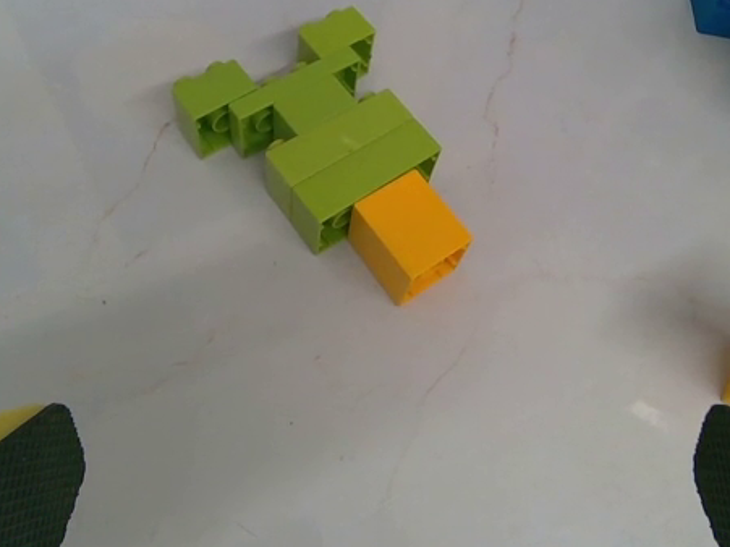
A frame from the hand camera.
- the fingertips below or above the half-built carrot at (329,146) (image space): Below.
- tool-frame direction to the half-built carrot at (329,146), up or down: Down.
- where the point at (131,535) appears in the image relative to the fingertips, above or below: Below.
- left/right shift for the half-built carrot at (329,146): 2.3 cm left.
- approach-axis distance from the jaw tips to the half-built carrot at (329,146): 17.7 cm.
